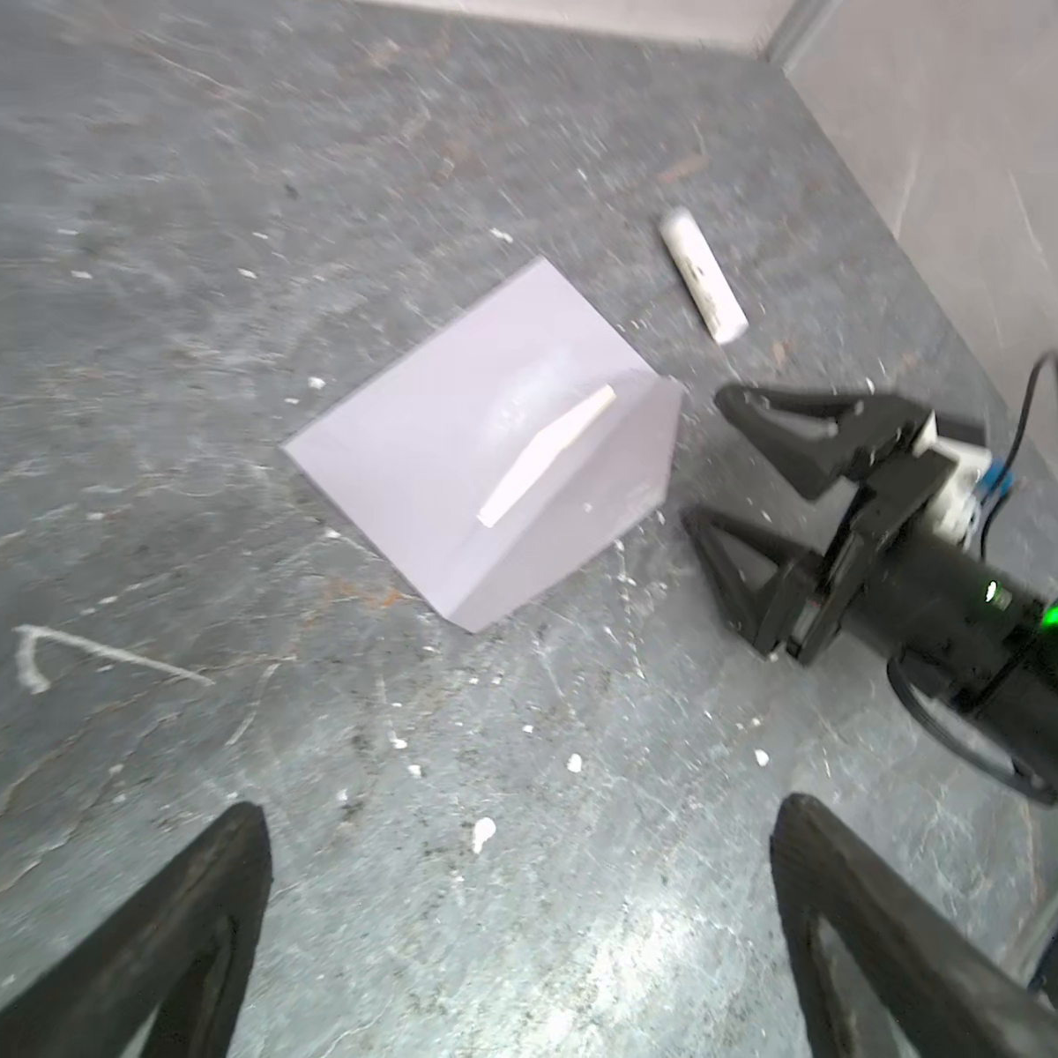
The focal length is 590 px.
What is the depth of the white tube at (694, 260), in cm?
43.3
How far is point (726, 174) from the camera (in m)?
0.54
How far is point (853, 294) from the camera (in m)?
0.54
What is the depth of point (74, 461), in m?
0.25
